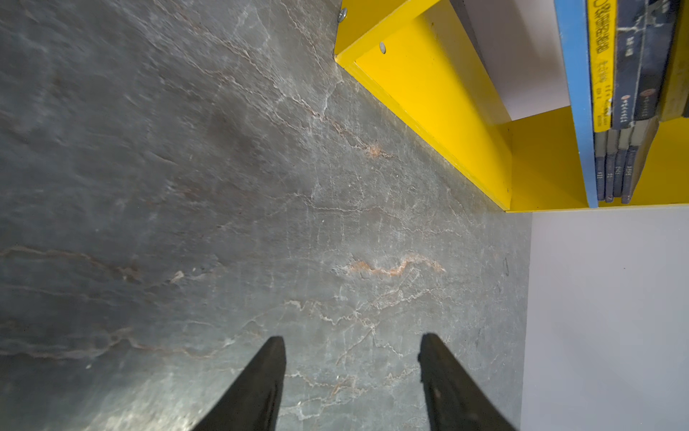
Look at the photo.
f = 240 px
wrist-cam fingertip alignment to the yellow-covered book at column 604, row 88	Right 7.9 in, up 3.3 in
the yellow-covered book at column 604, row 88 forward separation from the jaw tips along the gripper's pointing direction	5.7 in
